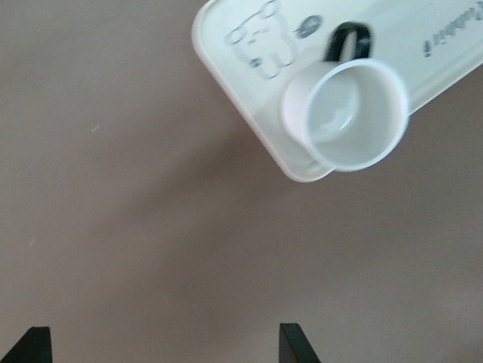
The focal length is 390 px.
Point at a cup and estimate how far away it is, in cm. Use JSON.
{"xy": [344, 108], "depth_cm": 41.4}
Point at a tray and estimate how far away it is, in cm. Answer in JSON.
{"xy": [431, 0], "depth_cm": 38.7}
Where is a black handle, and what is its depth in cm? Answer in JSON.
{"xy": [362, 43], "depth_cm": 33.8}
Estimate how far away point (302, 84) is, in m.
0.36
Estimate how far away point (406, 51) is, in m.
0.40
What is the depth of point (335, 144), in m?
0.41
